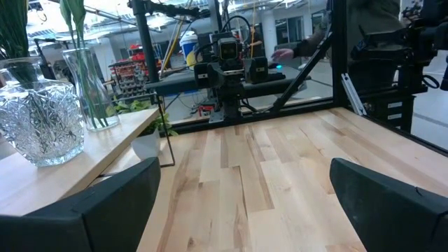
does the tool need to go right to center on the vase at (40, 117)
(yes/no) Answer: No.
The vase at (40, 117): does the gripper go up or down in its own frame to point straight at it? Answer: down
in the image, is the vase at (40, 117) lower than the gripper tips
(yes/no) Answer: No.
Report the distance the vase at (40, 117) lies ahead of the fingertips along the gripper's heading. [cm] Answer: 14.9
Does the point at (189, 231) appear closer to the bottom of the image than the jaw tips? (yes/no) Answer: Yes.
